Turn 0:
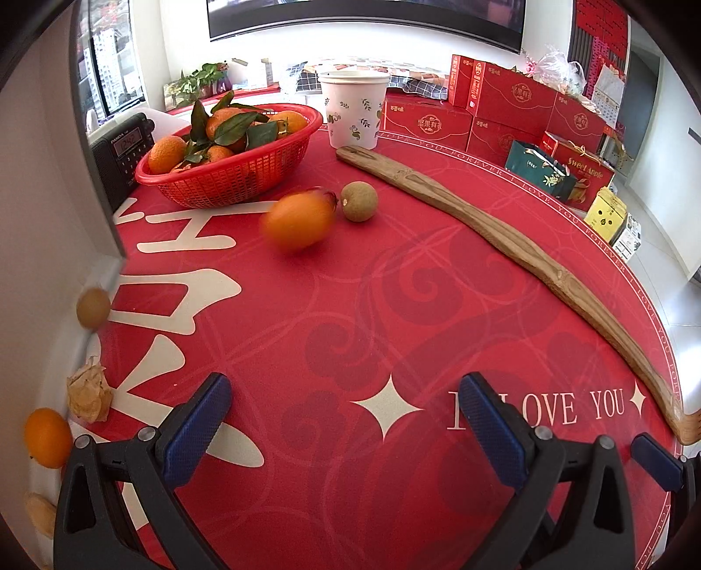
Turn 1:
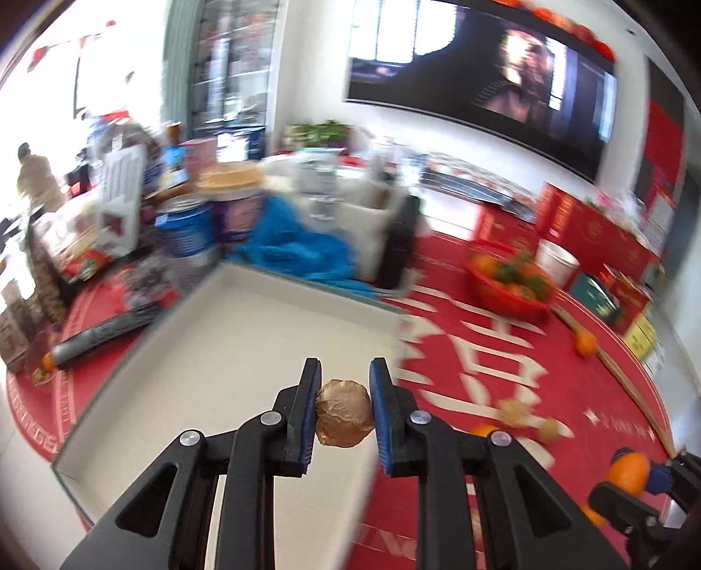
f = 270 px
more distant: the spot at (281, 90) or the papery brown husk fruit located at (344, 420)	The spot at (281, 90).
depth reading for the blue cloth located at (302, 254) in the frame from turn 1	0.285 metres.
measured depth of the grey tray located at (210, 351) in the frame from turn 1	0.227 metres.
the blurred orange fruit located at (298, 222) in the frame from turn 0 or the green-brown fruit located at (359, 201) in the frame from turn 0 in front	The blurred orange fruit.
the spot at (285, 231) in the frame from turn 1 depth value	0.313 metres.
